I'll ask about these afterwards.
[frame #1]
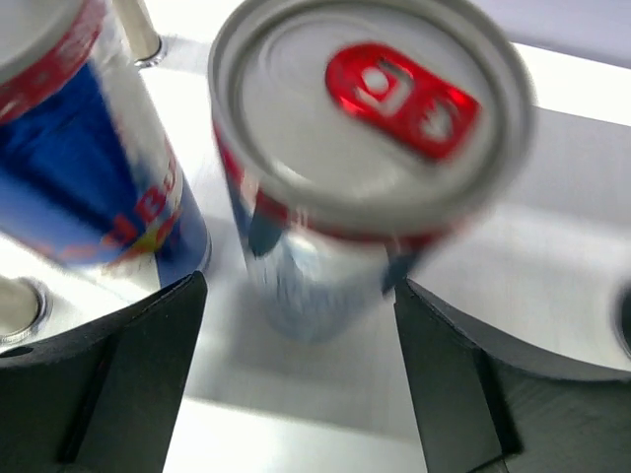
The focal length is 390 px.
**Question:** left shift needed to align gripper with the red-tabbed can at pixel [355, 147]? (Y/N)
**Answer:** N

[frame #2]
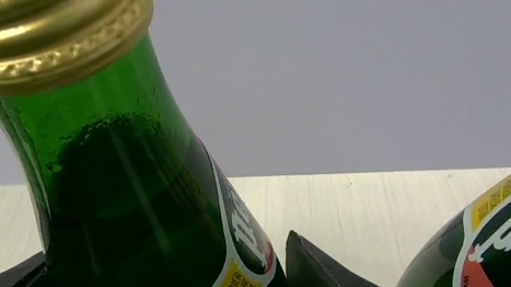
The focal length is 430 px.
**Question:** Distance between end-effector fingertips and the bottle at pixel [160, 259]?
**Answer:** ~6.6 centimetres

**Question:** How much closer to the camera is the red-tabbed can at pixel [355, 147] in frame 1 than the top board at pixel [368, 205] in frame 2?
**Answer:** 17.8 centimetres

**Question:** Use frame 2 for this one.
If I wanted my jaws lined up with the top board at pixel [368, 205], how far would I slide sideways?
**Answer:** 9.6 centimetres right

